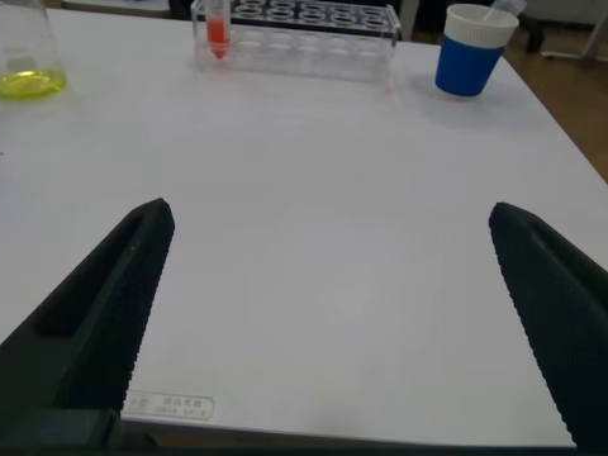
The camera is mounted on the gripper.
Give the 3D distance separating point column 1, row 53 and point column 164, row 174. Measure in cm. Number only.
21.5
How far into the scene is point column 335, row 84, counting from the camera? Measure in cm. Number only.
50.5
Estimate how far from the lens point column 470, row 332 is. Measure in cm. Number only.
26.4
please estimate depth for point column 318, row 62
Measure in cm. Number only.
51.2
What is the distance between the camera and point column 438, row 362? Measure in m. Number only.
0.247
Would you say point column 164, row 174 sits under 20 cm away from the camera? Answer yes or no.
No.
